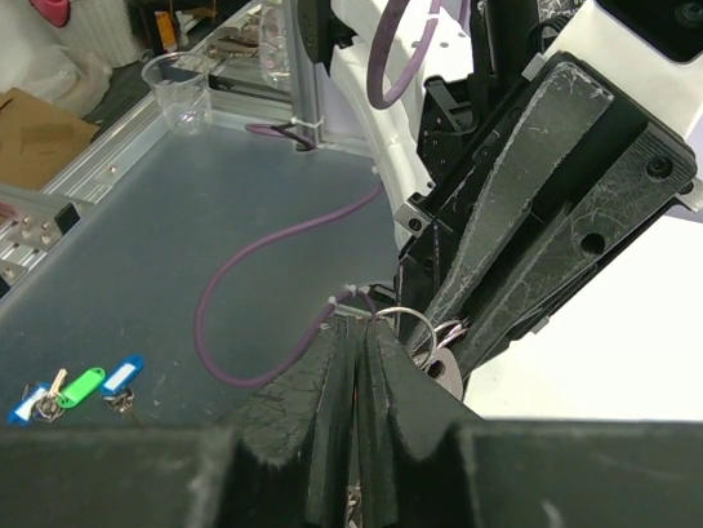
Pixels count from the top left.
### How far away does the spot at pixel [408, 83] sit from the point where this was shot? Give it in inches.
14.9 in

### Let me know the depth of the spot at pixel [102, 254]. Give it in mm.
666 mm

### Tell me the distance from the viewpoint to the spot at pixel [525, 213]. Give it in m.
0.184 m

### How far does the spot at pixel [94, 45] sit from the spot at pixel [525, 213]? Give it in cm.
260.9 cm

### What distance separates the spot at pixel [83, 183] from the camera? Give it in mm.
747 mm

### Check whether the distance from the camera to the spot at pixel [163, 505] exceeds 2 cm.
yes

